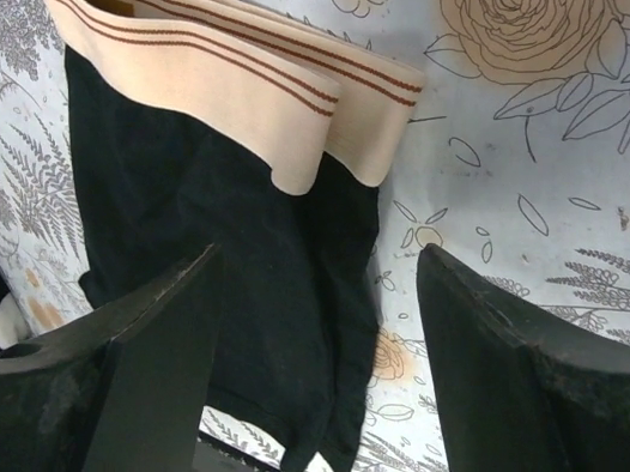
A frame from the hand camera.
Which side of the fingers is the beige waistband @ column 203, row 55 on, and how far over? 3.5cm to the left, more or less.
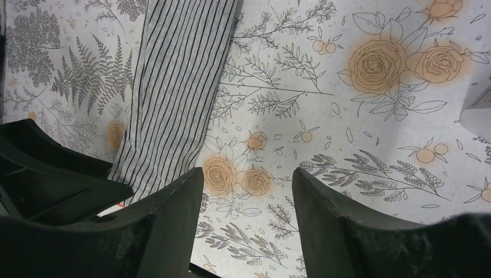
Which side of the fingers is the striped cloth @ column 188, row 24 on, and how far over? 5.5cm to the left, more or less.
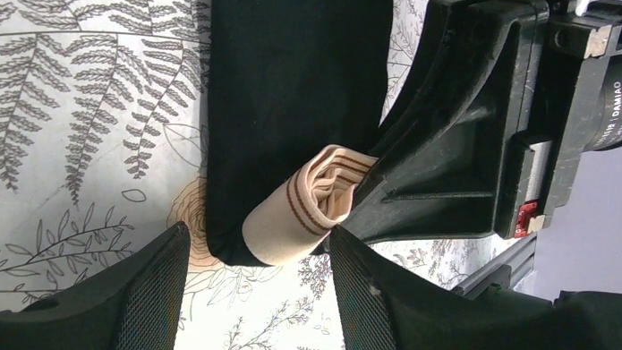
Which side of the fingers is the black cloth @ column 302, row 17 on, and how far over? 1.7cm to the right, more or less.
